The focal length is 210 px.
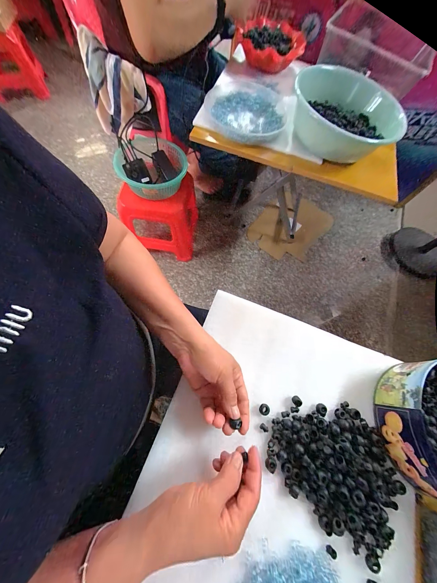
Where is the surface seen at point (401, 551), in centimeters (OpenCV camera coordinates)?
(23.5, 33.5, 27.3)

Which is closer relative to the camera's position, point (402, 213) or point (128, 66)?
point (128, 66)

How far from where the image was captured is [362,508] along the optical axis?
27.1cm

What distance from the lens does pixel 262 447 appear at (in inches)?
12.09

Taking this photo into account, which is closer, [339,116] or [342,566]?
[342,566]

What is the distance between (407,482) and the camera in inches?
12.04

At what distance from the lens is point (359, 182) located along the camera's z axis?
68.2 cm

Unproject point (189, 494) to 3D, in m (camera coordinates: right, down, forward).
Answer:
(-0.030, 0.215, 0.225)

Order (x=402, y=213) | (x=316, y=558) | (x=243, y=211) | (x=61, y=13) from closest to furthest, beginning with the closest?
(x=316, y=558) → (x=243, y=211) → (x=402, y=213) → (x=61, y=13)

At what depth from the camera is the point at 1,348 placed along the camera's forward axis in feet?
0.427

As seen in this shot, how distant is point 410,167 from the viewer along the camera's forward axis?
1175 millimetres

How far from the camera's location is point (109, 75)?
0.689 meters

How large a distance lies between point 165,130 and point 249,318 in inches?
34.24

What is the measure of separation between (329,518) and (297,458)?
0.072m

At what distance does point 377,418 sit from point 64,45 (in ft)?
9.828

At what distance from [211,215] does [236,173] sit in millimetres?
249

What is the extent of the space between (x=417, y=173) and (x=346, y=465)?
1.583m

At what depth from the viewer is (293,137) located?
0.592 metres

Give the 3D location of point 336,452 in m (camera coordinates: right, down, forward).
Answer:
(0.158, 0.216, 0.284)

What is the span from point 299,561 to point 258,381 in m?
0.205

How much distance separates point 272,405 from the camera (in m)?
0.332

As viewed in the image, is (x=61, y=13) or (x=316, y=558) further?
(x=61, y=13)

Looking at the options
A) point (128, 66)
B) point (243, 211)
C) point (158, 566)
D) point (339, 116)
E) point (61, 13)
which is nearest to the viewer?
point (158, 566)
